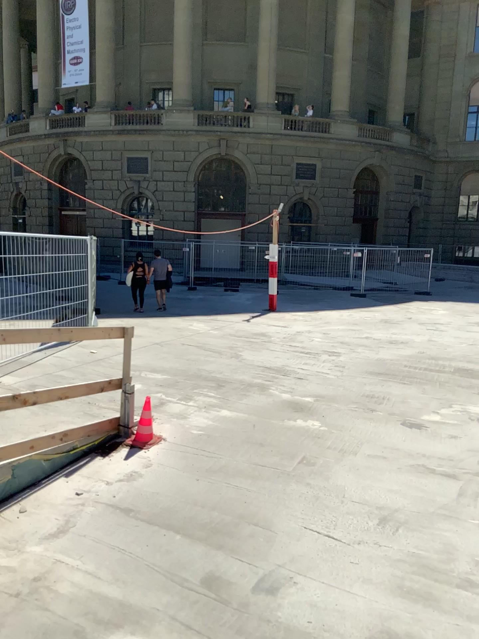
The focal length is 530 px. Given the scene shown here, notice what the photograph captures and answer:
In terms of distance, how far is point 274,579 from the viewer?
335 cm

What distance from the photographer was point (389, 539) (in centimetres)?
379

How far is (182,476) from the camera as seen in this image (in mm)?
4637

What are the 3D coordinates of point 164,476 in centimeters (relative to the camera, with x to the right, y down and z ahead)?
(-67, 140, 465)

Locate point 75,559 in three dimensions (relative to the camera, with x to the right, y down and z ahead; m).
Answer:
(-1.12, 1.63, 3.57)

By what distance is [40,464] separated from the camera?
4566 millimetres

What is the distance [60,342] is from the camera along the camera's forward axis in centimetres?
454

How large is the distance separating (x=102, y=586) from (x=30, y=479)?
1548 millimetres

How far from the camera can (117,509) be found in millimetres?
4188

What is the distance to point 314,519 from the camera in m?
4.03

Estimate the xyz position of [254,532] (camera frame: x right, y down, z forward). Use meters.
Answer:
(0.10, 1.56, 3.86)

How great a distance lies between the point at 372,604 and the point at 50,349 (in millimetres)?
3069

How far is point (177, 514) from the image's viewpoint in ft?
13.3

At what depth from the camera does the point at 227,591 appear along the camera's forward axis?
322 centimetres
